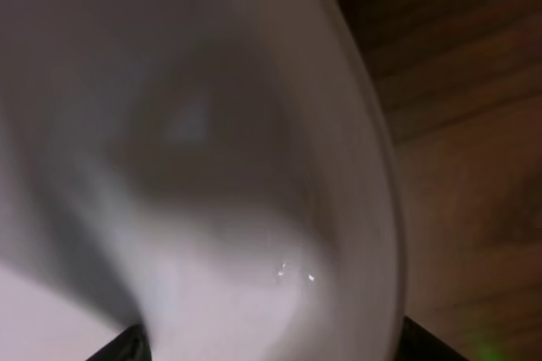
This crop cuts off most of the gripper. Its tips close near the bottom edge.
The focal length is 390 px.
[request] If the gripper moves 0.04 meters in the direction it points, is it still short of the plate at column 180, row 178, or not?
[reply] No
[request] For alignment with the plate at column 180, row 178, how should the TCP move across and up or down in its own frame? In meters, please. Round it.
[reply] Aligning the claw with the plate at column 180, row 178 in the gripper's frame takes 0.02 meters left and 0.04 meters up.
